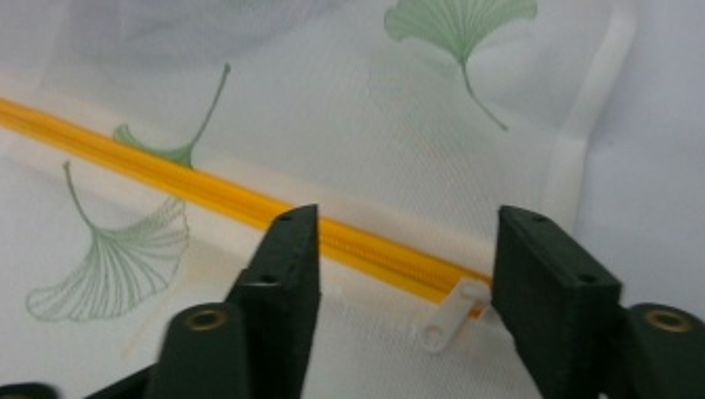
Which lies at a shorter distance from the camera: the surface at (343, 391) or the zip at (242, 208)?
The surface at (343, 391).

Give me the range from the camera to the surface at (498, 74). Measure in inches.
~7.0 in.

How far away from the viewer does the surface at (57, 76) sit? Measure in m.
~0.204 m.

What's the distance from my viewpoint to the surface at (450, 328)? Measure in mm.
~134 mm.

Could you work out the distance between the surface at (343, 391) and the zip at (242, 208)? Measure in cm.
~7.2 cm.

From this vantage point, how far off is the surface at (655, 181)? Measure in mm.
~151 mm.

